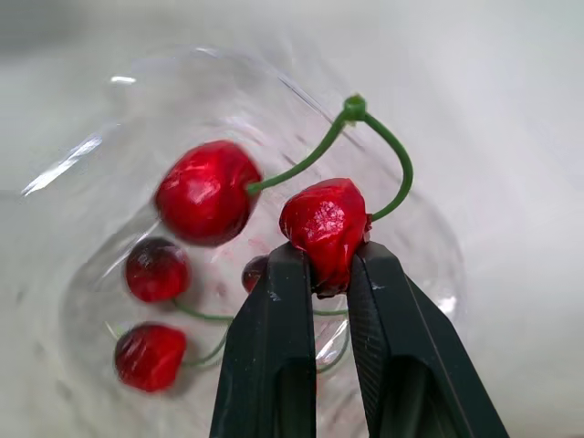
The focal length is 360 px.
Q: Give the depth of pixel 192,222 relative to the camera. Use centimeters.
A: 9.1 cm
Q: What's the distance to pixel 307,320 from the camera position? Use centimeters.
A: 6.5 cm
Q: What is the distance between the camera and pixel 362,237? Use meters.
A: 0.094 m
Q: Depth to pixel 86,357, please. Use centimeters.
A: 17.6 cm
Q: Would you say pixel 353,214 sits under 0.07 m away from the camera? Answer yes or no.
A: no
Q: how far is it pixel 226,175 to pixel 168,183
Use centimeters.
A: 1.6 cm
